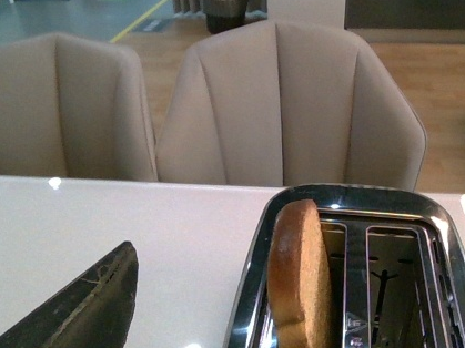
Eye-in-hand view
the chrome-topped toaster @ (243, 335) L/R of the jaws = left
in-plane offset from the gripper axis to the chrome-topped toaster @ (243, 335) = left: 31mm / down: 145mm
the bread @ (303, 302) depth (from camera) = 241mm
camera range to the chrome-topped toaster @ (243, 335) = 255mm
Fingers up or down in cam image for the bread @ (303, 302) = down
